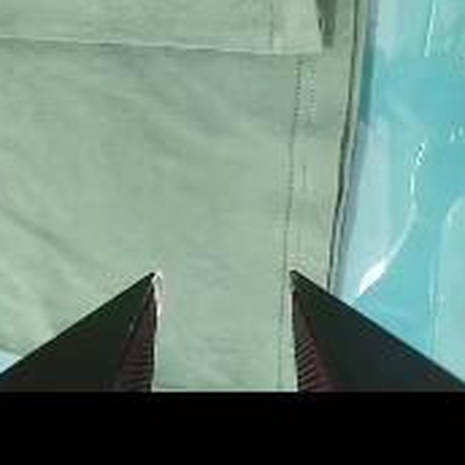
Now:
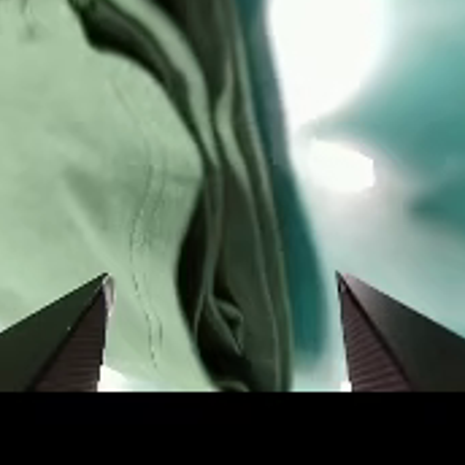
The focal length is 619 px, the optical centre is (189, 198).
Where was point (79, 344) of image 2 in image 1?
on the gripper
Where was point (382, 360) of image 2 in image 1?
on the gripper
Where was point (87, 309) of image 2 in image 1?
on the gripper
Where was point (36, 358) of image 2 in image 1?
on the gripper
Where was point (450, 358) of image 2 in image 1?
on the gripper
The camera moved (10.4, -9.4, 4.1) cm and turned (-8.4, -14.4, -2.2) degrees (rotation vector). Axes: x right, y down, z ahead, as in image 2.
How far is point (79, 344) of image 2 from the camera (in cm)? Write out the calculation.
Match in image 1: it moves with the camera, so can't triangulate
Estimated depth ≈ 14.0 cm
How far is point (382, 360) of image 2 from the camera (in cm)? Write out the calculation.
Match in image 1: it moves with the camera, so can't triangulate
Estimated depth ≈ 13.7 cm
